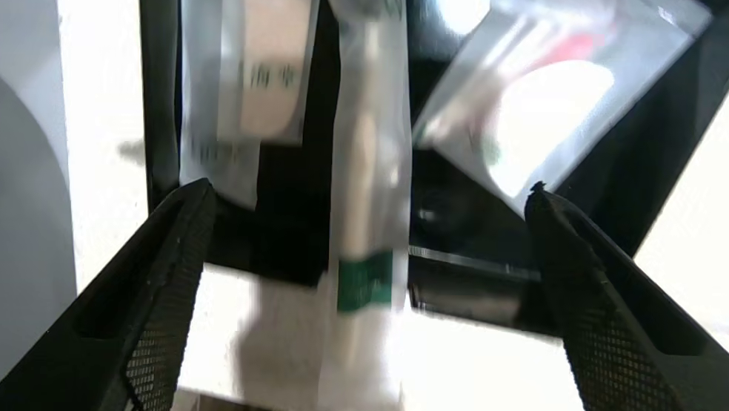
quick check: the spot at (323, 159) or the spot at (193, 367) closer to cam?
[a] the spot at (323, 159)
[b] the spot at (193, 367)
a
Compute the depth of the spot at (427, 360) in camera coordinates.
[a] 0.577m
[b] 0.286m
b
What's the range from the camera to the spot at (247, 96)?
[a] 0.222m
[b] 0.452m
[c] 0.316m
a
